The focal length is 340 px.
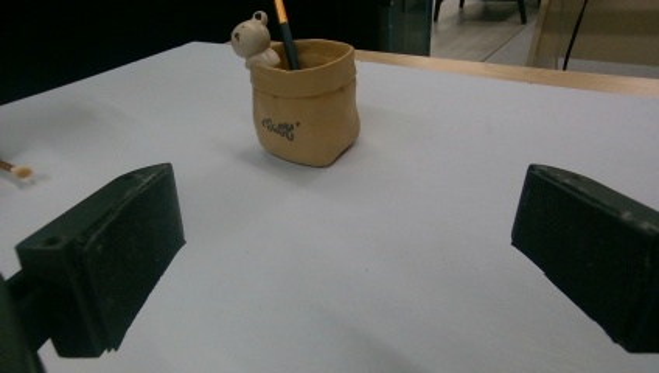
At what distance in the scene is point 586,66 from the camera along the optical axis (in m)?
1.247

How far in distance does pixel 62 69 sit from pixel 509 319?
3.962 ft

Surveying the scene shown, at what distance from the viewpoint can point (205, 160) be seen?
0.291 meters

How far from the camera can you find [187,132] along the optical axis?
13.40 inches

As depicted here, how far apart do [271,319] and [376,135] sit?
0.180m

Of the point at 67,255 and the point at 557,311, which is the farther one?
the point at 557,311

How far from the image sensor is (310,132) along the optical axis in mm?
241

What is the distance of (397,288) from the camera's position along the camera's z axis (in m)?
0.167

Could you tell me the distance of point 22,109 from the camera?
45.9 cm

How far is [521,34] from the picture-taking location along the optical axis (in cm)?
257.0

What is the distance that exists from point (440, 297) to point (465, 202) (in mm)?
72

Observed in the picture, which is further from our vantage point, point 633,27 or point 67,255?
point 633,27

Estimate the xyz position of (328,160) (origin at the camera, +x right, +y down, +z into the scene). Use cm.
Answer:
(0.0, -1.9, 25.6)

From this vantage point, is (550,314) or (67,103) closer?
(550,314)

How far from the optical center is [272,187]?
0.248m

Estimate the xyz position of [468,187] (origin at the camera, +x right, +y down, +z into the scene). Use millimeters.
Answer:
(91, 1, 220)

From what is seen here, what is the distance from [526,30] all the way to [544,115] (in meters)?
2.978

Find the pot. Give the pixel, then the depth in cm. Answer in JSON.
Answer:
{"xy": [306, 100], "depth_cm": 22.6}
